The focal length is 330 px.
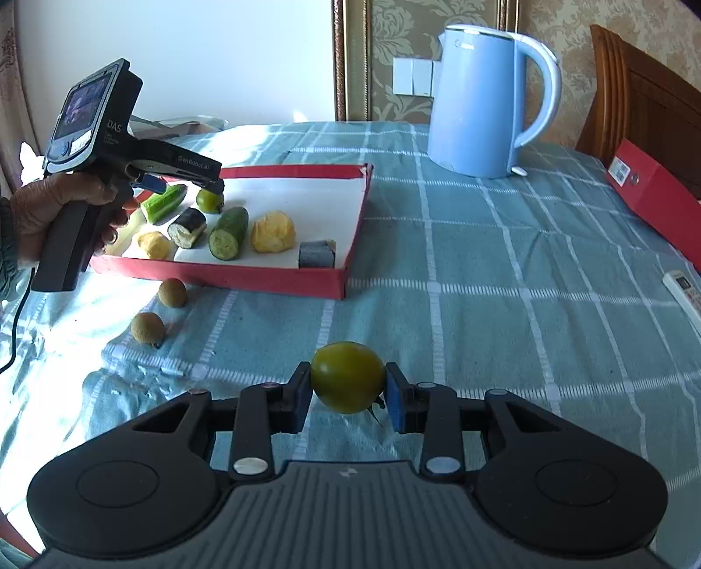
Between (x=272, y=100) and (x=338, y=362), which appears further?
(x=272, y=100)

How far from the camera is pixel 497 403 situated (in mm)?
79

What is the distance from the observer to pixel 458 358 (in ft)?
0.76

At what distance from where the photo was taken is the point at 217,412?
0.274 ft

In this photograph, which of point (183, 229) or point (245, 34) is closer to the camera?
point (183, 229)

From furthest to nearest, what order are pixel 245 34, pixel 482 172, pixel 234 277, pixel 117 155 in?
pixel 245 34 > pixel 482 172 > pixel 234 277 > pixel 117 155

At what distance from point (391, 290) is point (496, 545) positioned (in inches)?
9.92

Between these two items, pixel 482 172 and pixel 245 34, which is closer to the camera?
pixel 482 172

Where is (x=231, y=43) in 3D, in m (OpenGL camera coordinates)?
(-0.286, 0.613, -0.599)

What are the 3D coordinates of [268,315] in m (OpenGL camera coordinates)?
(-0.065, -0.020, -0.267)

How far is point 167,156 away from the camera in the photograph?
0.740 ft

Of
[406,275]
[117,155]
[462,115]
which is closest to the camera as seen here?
[117,155]

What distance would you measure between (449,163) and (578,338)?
0.33 meters

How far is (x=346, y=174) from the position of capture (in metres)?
0.39

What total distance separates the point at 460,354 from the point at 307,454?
5.22 inches

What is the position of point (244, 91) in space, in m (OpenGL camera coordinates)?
(-0.262, 0.510, -0.694)

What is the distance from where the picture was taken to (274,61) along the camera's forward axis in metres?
0.63

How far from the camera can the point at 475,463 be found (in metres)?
0.16

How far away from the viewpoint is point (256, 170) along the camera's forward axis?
1.311ft

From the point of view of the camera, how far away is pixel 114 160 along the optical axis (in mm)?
184

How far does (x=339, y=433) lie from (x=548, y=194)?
451 millimetres

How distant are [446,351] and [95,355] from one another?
1.005 feet

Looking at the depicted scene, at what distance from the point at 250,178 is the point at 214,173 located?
140 mm
